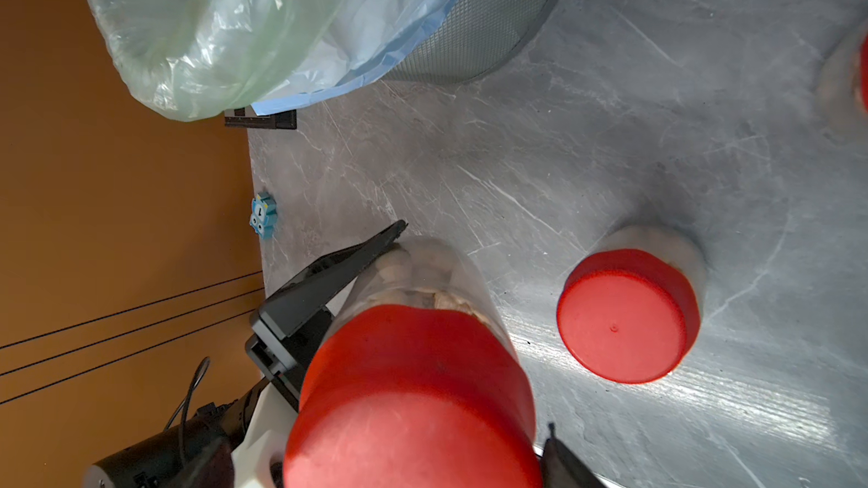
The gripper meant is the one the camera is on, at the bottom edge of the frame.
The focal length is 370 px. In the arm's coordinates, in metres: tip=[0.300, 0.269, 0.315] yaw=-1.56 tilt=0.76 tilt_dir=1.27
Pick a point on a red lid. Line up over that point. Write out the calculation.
Red lid: at (626, 314)
Spot straight below the gripper: (388, 459)
Offset right in the image ≈ 0.023 m
Offset up in the image ≈ -0.010 m (measured parallel to the ground, though from here the point appears above the landing spot)
Image right, in the arm's axes = (cos(yaw), sin(yaw)) = (cos(-1.56), sin(-1.56)) = (0.011, -1.000)
Image up, in the arm's axes = (-sin(yaw), cos(yaw)) = (1.000, 0.011)
Move = offset right × image right + offset up × image up = 0.023 × (0.011, -1.000) + (-0.010) × (1.000, 0.011) = (-0.010, -0.023) m
Target = tip + move = (0.300, 0.269) + (-0.010, -0.023) = (0.290, 0.246) m
Distance to move = √((-0.010)² + (-0.023)²) = 0.025 m
Already lined up (within 0.02 m)? 0.025 ≥ 0.02, so no
